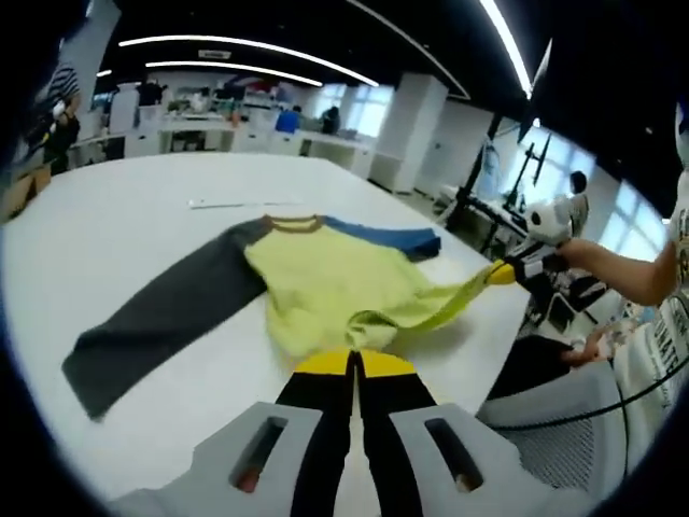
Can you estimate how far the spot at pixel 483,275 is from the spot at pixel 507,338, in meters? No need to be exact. ~0.16 m
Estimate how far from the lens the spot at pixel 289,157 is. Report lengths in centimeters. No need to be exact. ~102 cm
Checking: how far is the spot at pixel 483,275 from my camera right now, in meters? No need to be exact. ~0.31 m
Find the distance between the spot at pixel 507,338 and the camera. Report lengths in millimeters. ~339 mm
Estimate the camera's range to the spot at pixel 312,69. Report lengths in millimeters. ~4392 mm
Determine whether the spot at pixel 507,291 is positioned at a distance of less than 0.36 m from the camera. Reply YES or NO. NO
